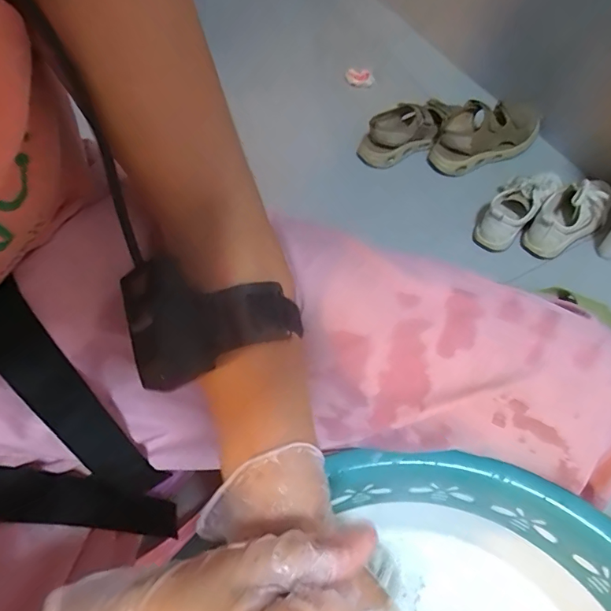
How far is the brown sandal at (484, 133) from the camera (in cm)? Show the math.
Endpoints: (427, 156), (539, 117)
Real size ≈ 24.4 cm
Size in the image = √((539 - 427)² + (156 - 117)²) = 119 px
Focal length ≈ 440 px
Distance = focal length · real size / size in the image = 440 · 24.4 / 119 = 90.2 cm
